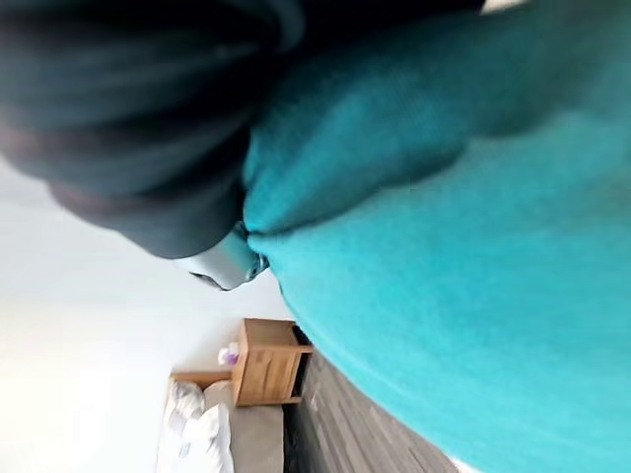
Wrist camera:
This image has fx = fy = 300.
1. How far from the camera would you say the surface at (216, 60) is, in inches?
2.7 inches
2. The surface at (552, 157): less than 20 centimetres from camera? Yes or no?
Yes
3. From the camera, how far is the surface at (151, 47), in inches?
3.3 inches
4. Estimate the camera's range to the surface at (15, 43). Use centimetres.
6.0 centimetres
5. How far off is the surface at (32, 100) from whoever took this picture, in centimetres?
9.4 centimetres
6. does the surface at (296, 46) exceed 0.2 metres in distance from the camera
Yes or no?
No
